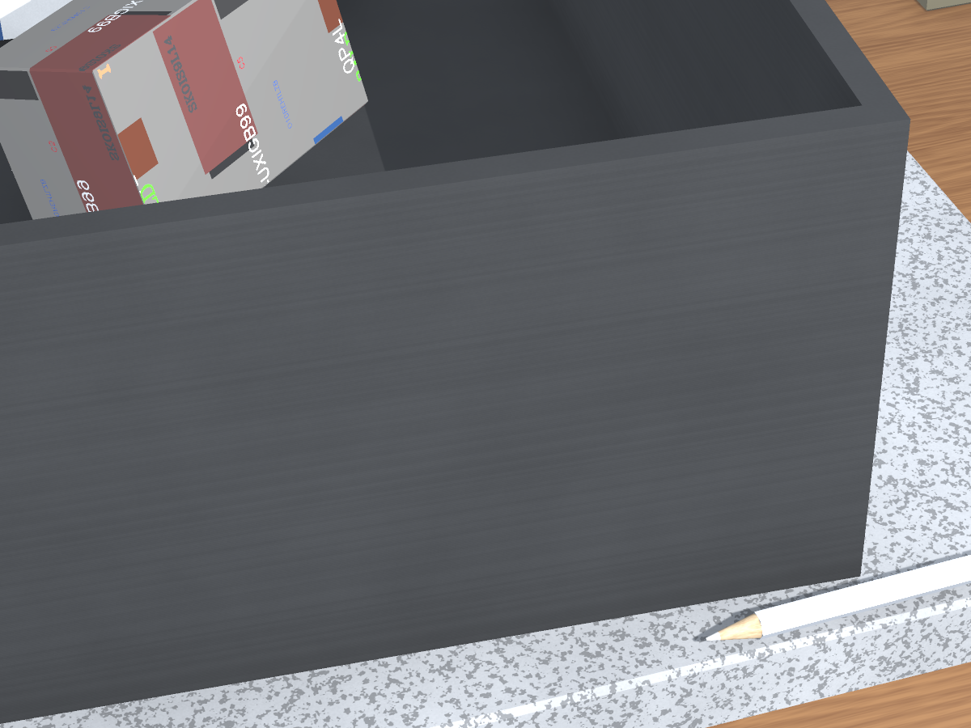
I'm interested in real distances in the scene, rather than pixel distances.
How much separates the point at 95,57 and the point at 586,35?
0.868ft

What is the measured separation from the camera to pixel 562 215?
1.825ft

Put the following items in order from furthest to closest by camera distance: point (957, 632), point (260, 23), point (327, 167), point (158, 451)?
point (327, 167) → point (260, 23) → point (957, 632) → point (158, 451)

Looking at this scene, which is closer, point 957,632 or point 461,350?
point 461,350

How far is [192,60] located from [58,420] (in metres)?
0.21

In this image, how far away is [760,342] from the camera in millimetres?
597

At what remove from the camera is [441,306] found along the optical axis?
566 millimetres

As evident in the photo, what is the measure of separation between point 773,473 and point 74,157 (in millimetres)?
273

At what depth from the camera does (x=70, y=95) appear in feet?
2.33

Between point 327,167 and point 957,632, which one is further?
point 327,167

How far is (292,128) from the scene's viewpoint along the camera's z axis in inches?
30.69

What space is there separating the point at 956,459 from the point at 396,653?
0.21m

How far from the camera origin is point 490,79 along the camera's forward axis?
0.92m

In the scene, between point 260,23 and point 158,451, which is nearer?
point 158,451

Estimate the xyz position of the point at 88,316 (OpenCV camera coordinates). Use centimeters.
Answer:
(-10.4, -1.2, 54.5)

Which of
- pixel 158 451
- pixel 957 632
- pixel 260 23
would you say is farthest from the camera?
pixel 260 23

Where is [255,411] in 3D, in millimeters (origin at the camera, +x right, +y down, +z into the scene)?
(-64, 13, 575)

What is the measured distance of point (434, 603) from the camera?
633 mm

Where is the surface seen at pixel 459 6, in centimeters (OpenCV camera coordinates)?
(-1.2, -16.7, 96.9)

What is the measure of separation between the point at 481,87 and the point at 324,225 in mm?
379

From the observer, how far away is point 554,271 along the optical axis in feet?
1.86

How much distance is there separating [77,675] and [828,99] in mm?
279

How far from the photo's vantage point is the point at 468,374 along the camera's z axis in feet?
1.91
